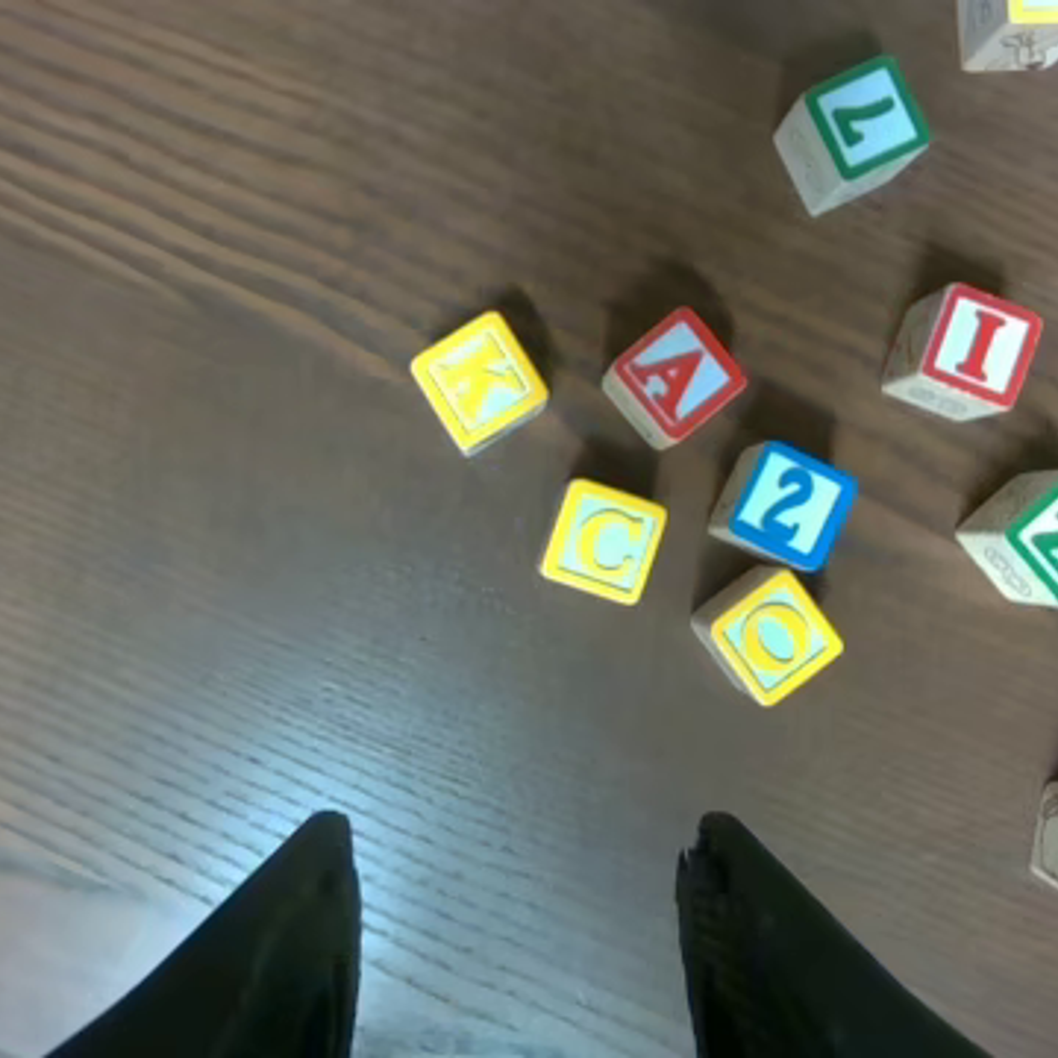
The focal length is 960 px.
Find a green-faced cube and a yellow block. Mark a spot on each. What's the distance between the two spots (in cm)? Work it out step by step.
Green-faced cube: at (853, 133), depth: about 27.6 cm
Yellow block: at (477, 377), depth: about 27.3 cm
Offset across the image: about 13.0 cm
Depth offset = 27.6 - 27.3 = 0.3 cm
Total distance = sqrt(offset across the image^2 + depth offset^2) = sqrt(13.0^2 + 0.3^2) = 13.0 cm
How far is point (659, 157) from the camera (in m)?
0.305
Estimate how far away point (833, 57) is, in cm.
30.6
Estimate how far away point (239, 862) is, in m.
0.302
